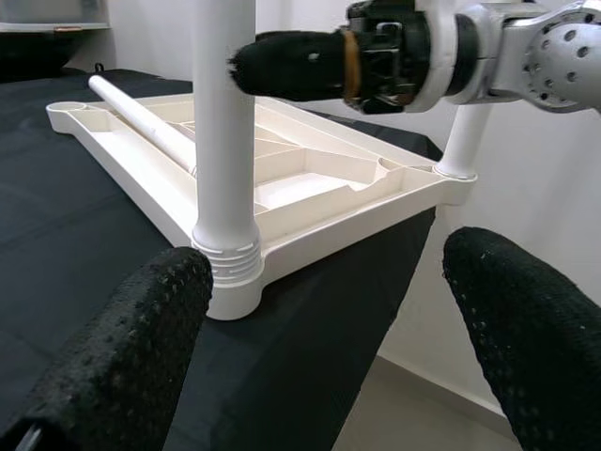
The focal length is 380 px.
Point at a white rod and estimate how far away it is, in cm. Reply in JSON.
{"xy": [128, 105], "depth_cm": 52.8}
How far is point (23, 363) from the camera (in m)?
0.232
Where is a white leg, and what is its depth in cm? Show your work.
Location: (226, 232)
Edge pixels: (197, 160), (253, 158)
Size in the image = sqrt((253 - 197)^2 + (160 - 158)^2) = 56 px
Real size ≈ 3.3 cm
Depth = focal length * real size / size in the image = 380 * 3.3 / 56 = 22.4 cm
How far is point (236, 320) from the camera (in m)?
0.275
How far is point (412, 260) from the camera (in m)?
0.456
